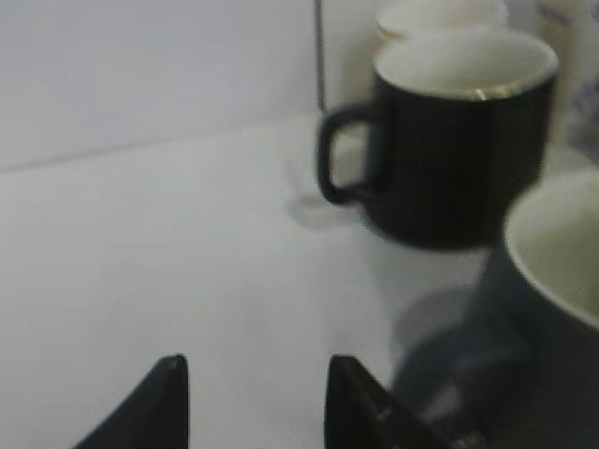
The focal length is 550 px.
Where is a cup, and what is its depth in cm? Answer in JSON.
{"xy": [457, 114], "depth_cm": 24.0}
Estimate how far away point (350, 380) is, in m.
0.102
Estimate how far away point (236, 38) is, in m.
0.385
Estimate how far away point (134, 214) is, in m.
0.353
